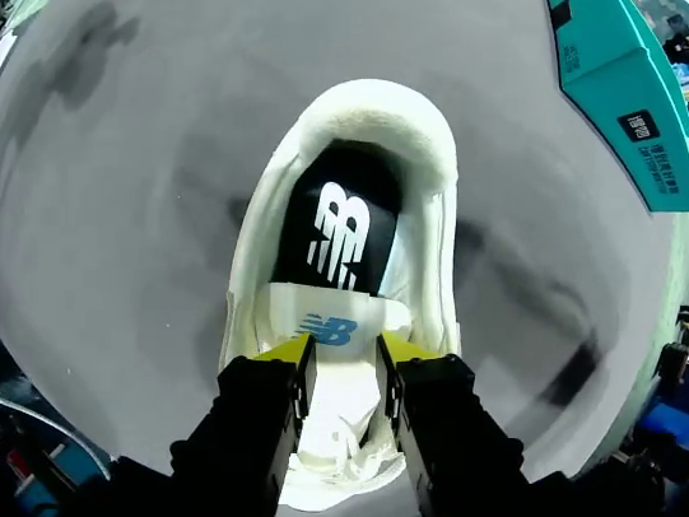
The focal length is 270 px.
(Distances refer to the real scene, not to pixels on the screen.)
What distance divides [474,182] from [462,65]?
113mm

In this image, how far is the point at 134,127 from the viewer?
154 mm

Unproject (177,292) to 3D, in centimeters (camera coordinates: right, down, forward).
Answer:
(-12.4, 2.7, 17.3)

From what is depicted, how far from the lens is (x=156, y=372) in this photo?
176 millimetres

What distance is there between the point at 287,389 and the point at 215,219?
0.456ft

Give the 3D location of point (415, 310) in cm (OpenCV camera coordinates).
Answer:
(3.3, 2.4, 12.2)

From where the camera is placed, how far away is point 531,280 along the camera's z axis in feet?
0.687

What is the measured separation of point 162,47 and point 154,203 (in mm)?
152

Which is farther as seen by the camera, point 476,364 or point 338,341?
point 476,364

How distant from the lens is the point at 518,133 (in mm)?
193

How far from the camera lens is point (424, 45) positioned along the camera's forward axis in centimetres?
17.4

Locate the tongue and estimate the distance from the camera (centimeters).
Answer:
(331, 327), 11.4 centimeters

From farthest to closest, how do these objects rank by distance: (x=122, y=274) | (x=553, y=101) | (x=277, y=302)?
1. (x=553, y=101)
2. (x=122, y=274)
3. (x=277, y=302)

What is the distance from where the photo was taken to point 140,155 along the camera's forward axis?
15.8 centimetres

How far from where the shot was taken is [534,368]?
0.224m

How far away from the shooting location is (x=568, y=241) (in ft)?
0.698

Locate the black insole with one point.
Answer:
(340,231)

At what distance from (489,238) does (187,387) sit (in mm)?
280
